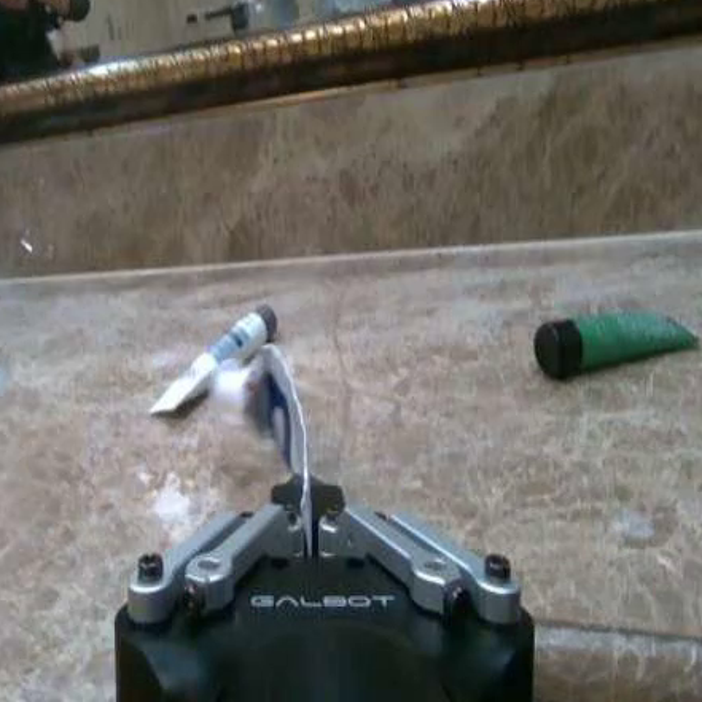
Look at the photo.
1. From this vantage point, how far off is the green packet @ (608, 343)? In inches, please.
Roughly 12.4 inches.
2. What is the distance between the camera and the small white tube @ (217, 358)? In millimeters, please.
Roughly 375 millimeters.
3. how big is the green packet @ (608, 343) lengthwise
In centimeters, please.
Roughly 9.3 centimeters.
